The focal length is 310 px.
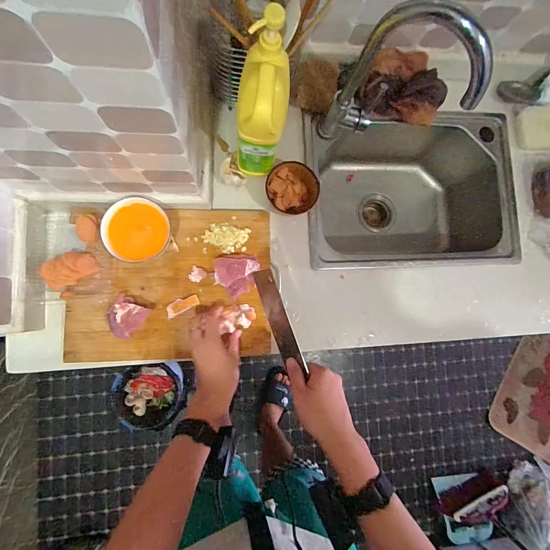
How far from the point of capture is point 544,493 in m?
1.306

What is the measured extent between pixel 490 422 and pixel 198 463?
154.9 cm

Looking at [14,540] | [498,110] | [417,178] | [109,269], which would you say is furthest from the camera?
[14,540]

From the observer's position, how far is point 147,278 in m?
0.578

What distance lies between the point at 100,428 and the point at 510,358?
6.046 ft

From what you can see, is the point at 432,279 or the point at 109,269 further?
the point at 432,279

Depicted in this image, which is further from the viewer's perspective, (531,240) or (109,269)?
(531,240)

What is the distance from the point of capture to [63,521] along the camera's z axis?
1173 millimetres

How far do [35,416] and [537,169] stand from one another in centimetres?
177.3

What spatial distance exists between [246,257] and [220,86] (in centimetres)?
31.4

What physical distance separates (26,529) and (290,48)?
1724 mm

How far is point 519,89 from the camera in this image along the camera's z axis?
68.6 cm

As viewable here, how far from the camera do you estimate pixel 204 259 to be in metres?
0.589

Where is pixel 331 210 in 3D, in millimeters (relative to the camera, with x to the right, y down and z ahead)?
(157, -178, 867)

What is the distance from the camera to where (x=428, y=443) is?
141.1cm

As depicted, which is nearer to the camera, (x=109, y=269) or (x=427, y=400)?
(x=109, y=269)

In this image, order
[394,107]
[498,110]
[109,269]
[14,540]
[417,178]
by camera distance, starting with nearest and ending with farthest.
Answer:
[109,269], [394,107], [498,110], [417,178], [14,540]

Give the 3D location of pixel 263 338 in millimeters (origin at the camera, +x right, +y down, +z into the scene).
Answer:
(-22, 123, 603)

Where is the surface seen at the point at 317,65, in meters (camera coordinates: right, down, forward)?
(0.082, -0.404, 0.603)

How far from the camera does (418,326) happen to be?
0.670 metres

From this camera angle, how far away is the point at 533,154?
702 mm

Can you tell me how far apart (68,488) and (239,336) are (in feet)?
3.813

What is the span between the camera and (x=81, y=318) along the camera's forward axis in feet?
1.811
